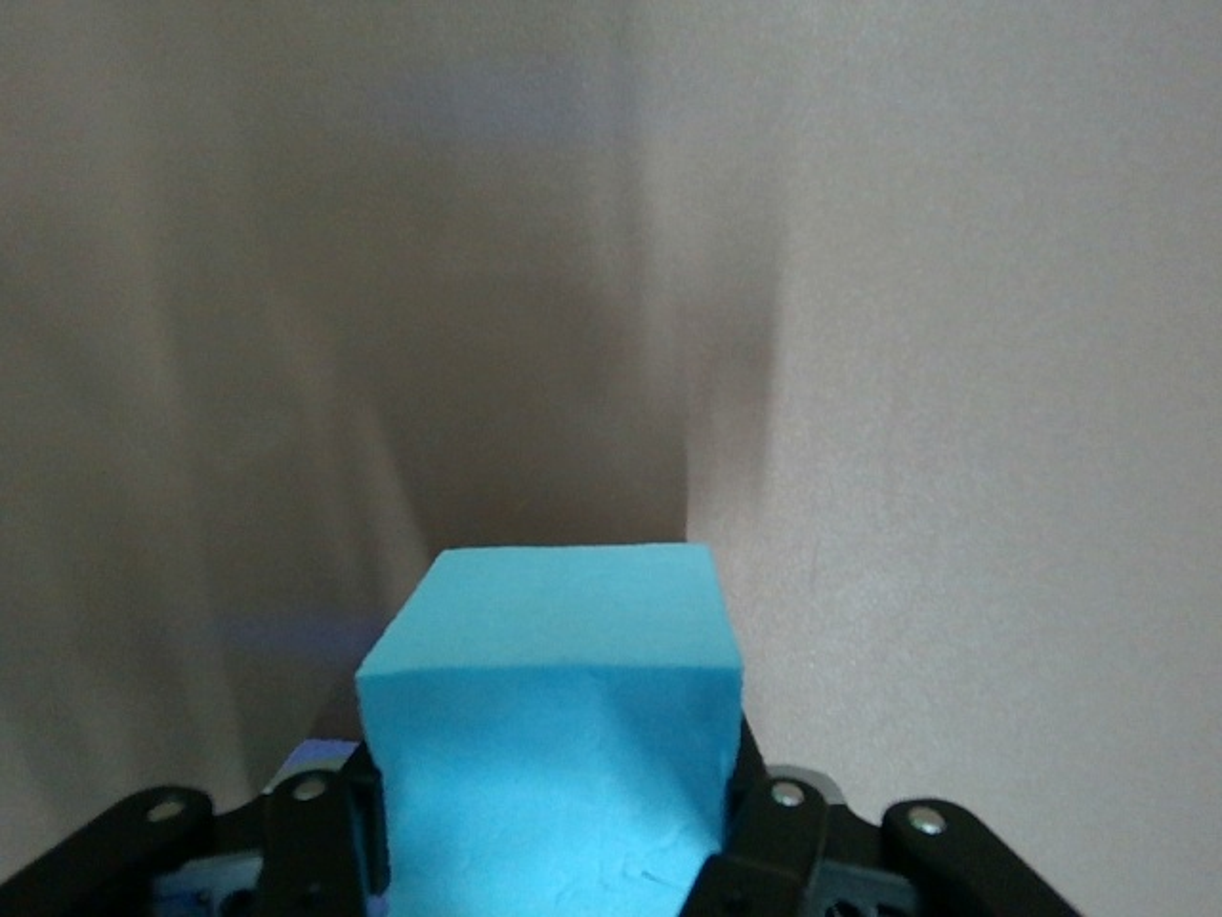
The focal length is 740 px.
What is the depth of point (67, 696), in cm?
22.1
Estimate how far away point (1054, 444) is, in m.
0.173
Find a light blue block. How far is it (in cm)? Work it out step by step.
Location: (548, 692)
Endpoints: (365, 730), (737, 730)
Apparent span = 737 - 365 = 372 px
Actual span ~ 6.1 cm
Depth = focal length * actual span / apparent span = 740 * 6.1 / 372 = 12.1 cm
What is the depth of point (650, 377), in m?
0.176
